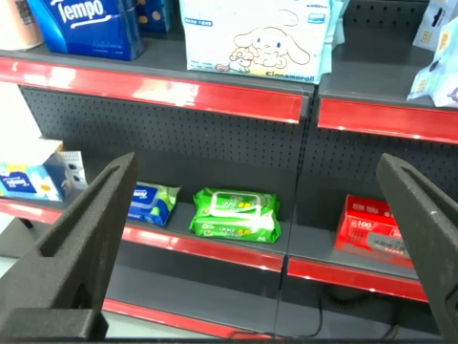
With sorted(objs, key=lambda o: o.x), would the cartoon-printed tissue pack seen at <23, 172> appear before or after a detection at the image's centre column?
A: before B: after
A
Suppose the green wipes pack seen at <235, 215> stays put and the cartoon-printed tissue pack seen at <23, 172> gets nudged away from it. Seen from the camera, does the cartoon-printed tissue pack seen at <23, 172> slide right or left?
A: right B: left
B
